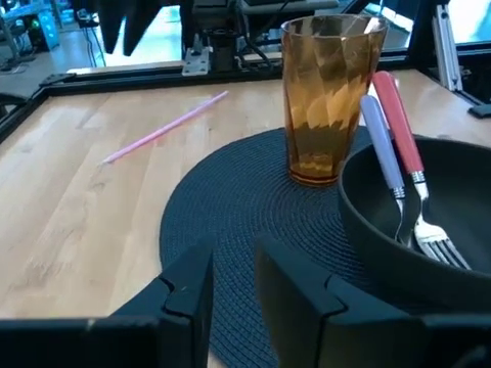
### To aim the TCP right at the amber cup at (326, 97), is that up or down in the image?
Up

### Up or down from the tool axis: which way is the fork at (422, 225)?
Down

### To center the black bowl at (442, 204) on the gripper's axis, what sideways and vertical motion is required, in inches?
Right 7.9 inches, then down 2.2 inches

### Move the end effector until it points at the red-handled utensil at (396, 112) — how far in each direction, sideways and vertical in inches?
Right 6.2 inches, then up 0.8 inches

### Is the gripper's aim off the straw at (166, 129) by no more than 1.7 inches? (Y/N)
N

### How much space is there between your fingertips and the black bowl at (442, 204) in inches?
Approx. 10.5 inches

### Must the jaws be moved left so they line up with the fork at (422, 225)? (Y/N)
N

